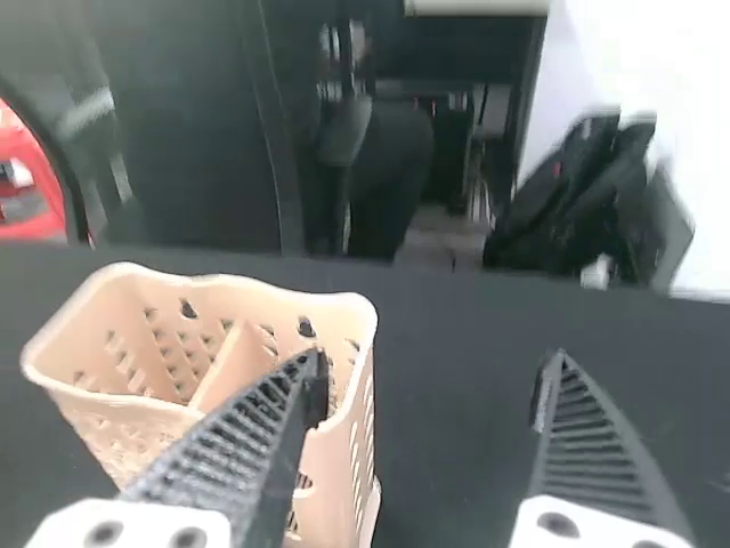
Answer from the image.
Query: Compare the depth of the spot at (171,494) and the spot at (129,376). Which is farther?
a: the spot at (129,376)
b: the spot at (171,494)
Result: a
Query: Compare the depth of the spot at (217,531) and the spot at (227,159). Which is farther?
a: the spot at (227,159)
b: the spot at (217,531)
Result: a
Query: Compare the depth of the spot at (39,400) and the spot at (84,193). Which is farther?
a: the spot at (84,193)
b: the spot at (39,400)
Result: a
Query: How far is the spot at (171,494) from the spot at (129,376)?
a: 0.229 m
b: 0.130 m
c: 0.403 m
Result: a
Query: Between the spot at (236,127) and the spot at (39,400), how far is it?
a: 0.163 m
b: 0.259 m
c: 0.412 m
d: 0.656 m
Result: c
